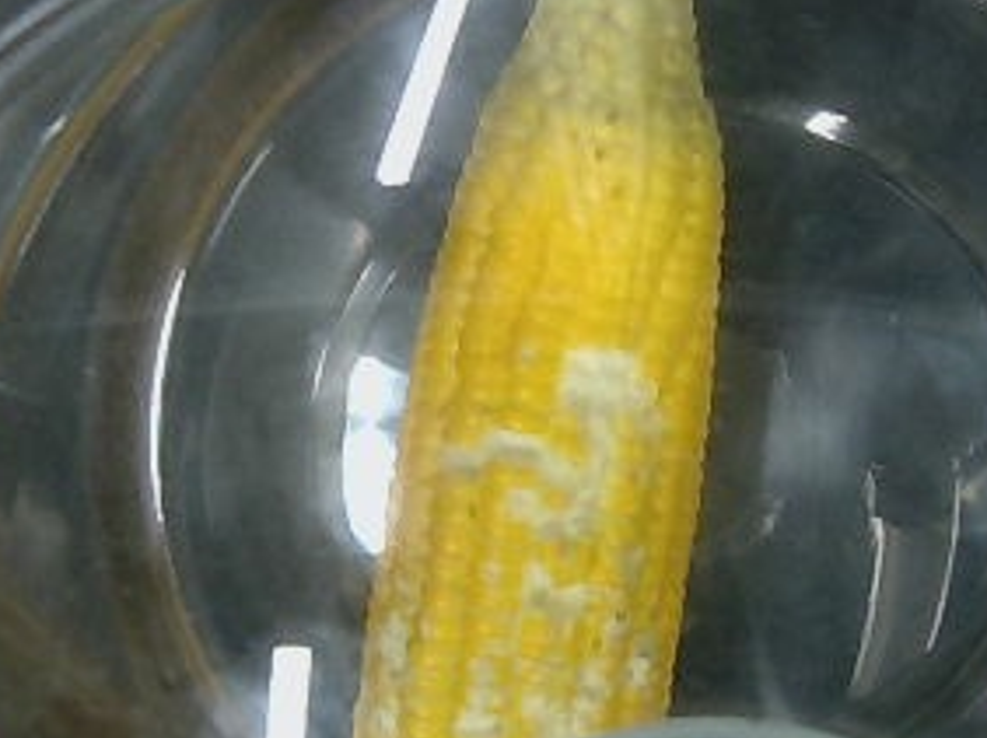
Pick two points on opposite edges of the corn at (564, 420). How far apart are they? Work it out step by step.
Real span ≈ 4.4 cm
Opposite edges: (410, 396), (700, 442)
Span in the image = √((700 − 410)² + (442 − 396)²) = 294 px
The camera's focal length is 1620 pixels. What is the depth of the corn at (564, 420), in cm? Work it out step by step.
Distance = focal length × real span / span in the image = 1620 × 4.4 / 294 = 24.2 cm
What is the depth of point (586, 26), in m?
0.23
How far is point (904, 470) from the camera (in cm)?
29.3
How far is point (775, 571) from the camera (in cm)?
29.8
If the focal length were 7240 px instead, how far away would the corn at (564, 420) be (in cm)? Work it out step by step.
Distance = focal length × real span / span in the image = 7240 × 4.4 / 294 = 108.4 cm
